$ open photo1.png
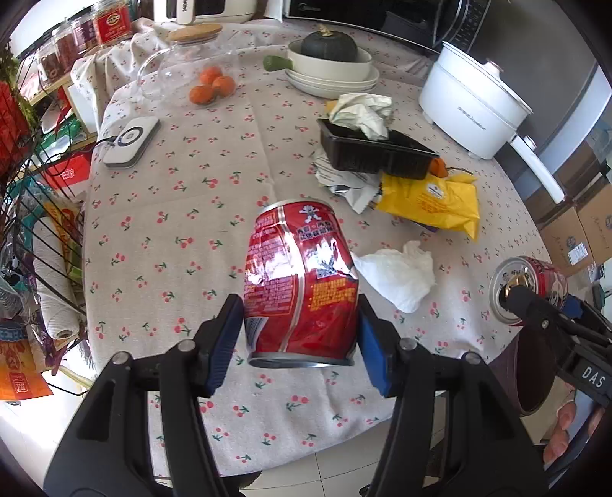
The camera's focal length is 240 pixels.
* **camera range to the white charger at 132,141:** 9.4 inches
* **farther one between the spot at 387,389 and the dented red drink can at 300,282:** the dented red drink can at 300,282
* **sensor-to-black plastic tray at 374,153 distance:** 7.5 inches
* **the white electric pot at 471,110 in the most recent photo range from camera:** 11.2 inches
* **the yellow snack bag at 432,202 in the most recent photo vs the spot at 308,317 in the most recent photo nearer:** the spot at 308,317 in the most recent photo
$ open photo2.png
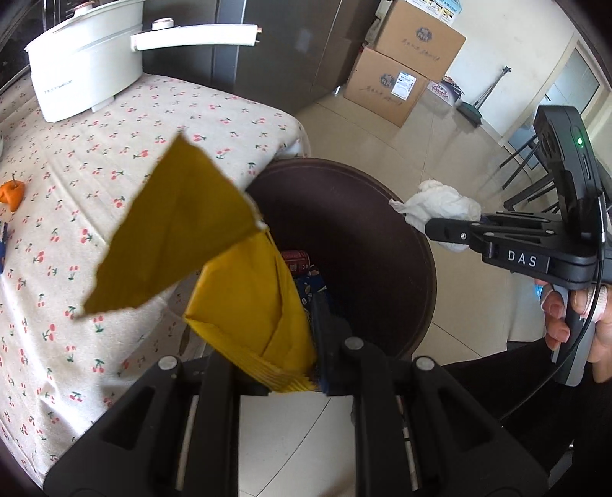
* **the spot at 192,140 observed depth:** 8.6 inches
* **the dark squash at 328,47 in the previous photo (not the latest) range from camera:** 11.1 inches
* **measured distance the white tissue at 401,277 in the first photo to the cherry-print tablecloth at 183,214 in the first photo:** 8.6 inches
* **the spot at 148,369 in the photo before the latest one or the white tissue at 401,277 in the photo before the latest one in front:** the spot at 148,369 in the photo before the latest one
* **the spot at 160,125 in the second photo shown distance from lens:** 8.9 inches
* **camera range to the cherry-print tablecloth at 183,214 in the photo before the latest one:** 8.7 inches
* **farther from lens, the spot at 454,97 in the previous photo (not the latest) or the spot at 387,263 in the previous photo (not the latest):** the spot at 454,97 in the previous photo (not the latest)
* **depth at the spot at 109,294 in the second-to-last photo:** 6.7 inches
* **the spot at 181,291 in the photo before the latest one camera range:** 7.4 inches
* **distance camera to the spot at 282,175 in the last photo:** 10.8 inches
